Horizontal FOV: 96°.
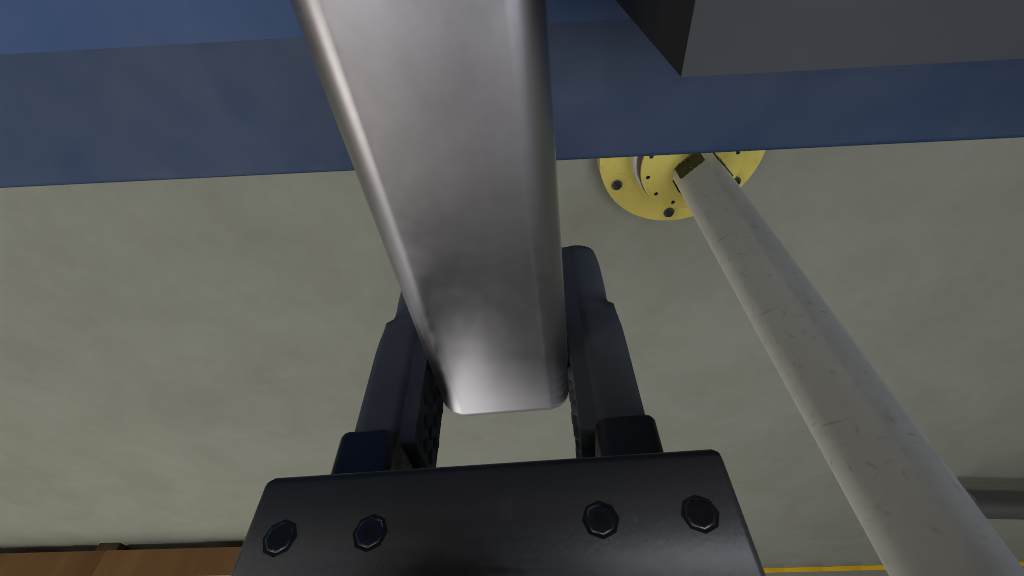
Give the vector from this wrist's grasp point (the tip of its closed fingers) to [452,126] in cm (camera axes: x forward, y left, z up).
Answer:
(-7.0, 0.5, 1.8)

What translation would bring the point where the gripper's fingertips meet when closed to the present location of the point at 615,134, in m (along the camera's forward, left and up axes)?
(0.004, -0.033, 0.041)

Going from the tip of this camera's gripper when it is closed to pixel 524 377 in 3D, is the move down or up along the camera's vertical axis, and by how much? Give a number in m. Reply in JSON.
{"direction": "down", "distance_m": 0.022}

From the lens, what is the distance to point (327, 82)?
0.06m

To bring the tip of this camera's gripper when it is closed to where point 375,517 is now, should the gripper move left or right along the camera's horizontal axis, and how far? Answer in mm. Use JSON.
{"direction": "left", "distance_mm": 17}

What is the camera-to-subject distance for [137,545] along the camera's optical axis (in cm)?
262.7

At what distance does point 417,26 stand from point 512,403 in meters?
0.08

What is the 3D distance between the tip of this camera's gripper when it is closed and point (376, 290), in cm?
125.4

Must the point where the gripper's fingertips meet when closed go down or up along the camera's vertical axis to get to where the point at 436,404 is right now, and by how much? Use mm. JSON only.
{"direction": "down", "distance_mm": 29}

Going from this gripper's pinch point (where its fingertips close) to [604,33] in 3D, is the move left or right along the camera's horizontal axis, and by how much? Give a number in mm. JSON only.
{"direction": "right", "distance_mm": 26}

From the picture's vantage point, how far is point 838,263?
127.1 centimetres

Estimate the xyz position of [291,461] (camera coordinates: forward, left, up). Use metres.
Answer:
(1.989, 0.954, -0.751)

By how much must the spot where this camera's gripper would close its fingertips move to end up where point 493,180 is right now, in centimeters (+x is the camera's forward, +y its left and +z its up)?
(-6.5, 0.0, 1.2)

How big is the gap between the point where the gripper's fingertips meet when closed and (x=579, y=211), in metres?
1.05

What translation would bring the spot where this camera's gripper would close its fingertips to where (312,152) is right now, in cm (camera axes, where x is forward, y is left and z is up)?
(0.7, 5.7, 3.7)

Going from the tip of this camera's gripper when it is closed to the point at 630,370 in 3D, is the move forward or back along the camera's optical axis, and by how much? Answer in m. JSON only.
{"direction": "back", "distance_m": 0.040}

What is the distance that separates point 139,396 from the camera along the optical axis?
1659 millimetres

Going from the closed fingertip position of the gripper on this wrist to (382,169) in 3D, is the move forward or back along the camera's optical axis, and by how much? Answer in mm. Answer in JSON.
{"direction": "back", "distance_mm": 66}

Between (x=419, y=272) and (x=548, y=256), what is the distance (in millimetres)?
22

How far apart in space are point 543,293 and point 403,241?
0.03 meters
